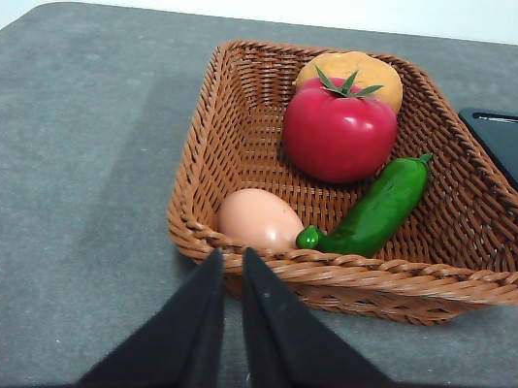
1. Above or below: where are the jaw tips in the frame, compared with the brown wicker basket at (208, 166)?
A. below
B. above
A. below
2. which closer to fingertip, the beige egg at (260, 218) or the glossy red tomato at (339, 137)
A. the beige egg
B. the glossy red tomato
A. the beige egg
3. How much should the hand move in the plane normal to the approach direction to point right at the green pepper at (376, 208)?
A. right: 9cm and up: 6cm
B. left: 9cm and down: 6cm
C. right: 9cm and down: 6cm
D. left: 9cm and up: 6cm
C. right: 9cm and down: 6cm
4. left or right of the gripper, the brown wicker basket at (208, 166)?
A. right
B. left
B. left
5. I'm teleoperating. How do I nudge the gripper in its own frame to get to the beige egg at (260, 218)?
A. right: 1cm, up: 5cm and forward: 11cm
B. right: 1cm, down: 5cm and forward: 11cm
B. right: 1cm, down: 5cm and forward: 11cm
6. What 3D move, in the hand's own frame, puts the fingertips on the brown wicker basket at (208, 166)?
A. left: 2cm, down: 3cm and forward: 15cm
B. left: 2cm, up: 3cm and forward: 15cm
A. left: 2cm, down: 3cm and forward: 15cm
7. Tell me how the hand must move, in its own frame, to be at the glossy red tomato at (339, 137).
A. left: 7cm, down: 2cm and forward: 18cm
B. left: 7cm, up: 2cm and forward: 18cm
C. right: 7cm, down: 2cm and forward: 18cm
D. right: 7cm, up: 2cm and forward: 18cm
C. right: 7cm, down: 2cm and forward: 18cm
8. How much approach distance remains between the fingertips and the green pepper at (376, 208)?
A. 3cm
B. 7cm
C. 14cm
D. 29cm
C. 14cm
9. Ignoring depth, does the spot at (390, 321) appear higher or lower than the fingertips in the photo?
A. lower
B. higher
A. lower
